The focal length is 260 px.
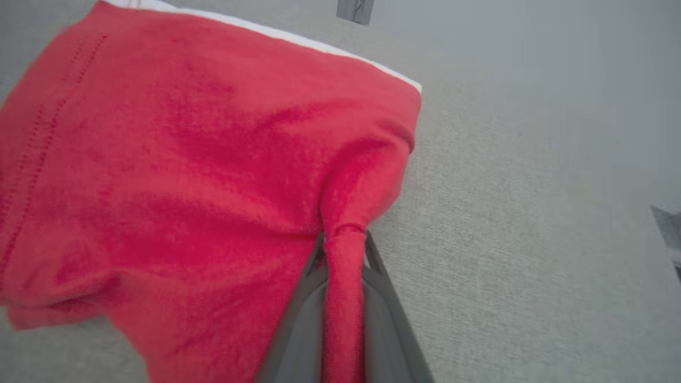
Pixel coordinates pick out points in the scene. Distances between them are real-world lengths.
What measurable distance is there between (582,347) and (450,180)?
0.127m

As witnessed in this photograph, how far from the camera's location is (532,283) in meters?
0.161

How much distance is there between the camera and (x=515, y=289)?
0.156 meters

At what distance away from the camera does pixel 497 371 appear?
0.426 feet

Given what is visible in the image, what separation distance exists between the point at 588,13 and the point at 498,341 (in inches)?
21.62

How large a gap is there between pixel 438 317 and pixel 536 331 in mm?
61

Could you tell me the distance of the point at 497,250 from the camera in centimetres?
16.9

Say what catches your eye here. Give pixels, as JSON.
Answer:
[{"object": "garment", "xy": [187, 159]}]

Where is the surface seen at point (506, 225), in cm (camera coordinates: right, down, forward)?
(11.7, 0.9, 18.1)

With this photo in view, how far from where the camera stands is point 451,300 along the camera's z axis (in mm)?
146

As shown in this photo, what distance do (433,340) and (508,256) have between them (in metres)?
0.080

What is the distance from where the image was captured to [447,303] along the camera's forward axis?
144mm

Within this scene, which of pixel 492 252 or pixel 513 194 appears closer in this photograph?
pixel 492 252

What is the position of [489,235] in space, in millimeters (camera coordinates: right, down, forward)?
(100, 15, 174)

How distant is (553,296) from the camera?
0.159 m

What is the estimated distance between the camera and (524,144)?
0.207 meters

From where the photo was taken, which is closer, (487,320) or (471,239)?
(487,320)

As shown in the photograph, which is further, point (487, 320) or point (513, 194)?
point (513, 194)
